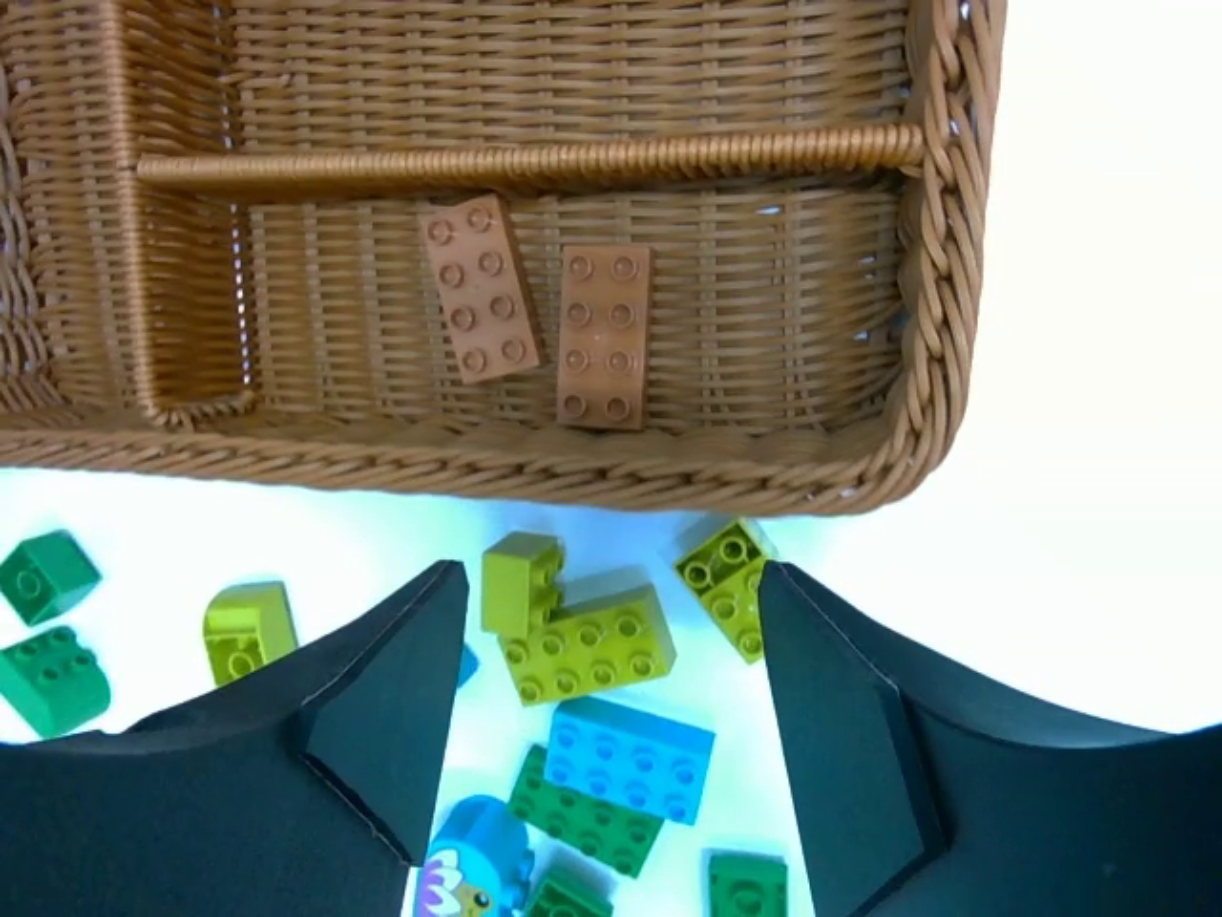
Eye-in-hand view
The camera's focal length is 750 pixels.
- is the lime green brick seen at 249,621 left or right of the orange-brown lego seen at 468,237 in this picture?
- Left.
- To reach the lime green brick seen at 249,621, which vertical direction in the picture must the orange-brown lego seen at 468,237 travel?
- Down.
